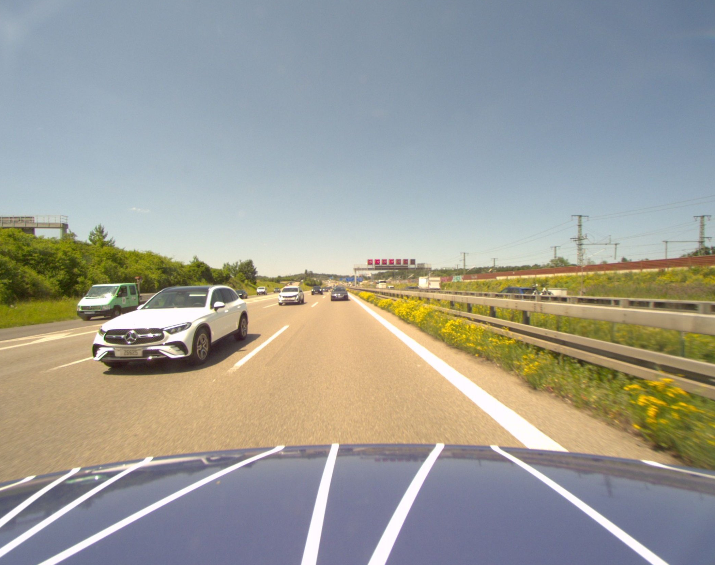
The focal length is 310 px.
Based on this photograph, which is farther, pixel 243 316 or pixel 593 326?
pixel 243 316

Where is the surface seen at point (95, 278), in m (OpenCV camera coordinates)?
(-24.23, -0.34, 26.80)

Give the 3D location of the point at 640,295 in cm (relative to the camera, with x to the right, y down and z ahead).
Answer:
(2459, 119, 2916)

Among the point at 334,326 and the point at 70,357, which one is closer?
the point at 70,357

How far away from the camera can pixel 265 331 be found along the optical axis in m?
11.5

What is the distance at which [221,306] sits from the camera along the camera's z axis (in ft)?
24.3

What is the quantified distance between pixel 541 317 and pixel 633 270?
4584 centimetres

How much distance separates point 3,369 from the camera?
638cm

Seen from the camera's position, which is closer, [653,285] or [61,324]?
[61,324]

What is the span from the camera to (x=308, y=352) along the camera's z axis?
7.67 m

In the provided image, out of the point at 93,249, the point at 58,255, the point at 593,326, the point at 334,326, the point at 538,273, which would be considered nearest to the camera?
the point at 593,326

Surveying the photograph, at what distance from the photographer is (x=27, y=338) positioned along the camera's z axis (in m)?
11.0

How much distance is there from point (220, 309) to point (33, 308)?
2127 centimetres

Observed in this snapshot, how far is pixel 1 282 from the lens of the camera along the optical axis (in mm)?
17862

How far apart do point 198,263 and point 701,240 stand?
10057cm

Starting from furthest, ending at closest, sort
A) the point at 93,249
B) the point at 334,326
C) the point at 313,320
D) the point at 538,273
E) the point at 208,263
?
the point at 208,263 → the point at 538,273 → the point at 93,249 → the point at 313,320 → the point at 334,326

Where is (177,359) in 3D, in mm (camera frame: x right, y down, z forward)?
(-3360, 1431, 5486)

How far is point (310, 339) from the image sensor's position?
9642 millimetres

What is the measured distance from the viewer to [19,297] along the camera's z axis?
20.0m

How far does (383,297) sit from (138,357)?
1849 centimetres

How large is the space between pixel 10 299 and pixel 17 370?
1980 centimetres

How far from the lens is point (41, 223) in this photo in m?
36.7

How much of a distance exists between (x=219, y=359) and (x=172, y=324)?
5.55 feet
